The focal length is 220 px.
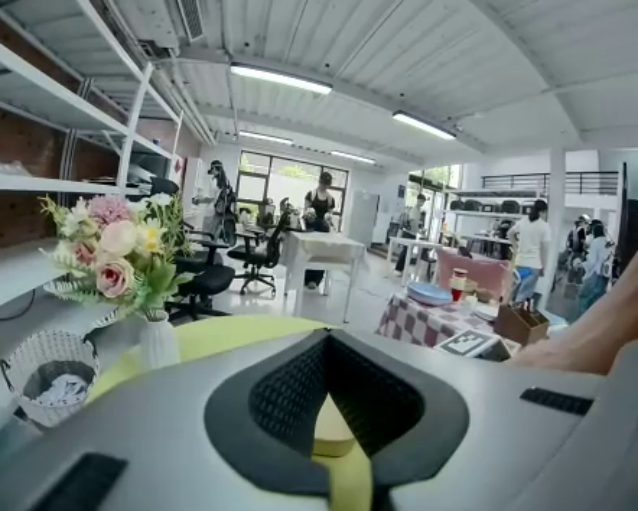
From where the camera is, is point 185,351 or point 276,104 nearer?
point 185,351

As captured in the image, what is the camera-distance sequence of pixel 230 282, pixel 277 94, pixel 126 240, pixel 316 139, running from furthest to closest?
pixel 316 139
pixel 277 94
pixel 230 282
pixel 126 240

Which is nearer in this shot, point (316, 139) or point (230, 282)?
point (230, 282)

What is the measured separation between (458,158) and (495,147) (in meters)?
0.860

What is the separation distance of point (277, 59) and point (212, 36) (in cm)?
90.3

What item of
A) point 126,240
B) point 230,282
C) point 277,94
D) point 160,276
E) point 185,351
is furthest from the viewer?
point 277,94

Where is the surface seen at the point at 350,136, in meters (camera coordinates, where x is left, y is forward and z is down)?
(-0.731, 4.667, -2.816)

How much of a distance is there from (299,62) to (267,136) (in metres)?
2.475

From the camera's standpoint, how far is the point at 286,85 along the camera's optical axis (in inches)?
114.50

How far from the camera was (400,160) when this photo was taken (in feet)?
15.276

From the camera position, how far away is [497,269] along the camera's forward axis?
112.9 cm

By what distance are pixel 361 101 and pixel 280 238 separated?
7.755ft

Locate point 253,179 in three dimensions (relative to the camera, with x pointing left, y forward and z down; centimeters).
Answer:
(159.5, 493.5, -180.1)

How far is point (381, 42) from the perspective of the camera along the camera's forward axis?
1.695m

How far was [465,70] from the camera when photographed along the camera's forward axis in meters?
1.761

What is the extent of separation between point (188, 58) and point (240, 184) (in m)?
3.144

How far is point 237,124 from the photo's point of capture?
4227 millimetres

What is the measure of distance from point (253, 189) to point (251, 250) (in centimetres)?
301.4

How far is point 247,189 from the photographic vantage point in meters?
4.974

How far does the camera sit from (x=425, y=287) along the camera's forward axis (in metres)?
1.151

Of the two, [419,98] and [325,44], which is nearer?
[325,44]

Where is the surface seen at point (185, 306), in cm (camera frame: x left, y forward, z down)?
(112.6, 170.2, 45.4)

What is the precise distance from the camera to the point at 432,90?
2374mm
